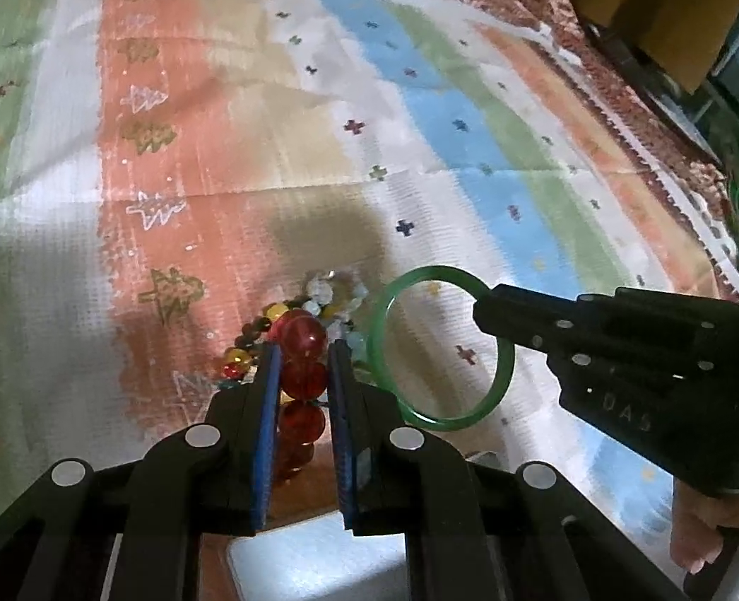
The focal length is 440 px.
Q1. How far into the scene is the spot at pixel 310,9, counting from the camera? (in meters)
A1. It's roughly 0.49 metres from the lens.

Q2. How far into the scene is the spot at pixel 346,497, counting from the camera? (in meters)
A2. It's roughly 0.07 metres from the lens.

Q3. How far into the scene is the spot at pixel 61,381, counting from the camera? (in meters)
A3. It's roughly 0.20 metres from the lens.

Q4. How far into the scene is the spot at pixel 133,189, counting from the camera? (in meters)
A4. It's roughly 0.27 metres from the lens.

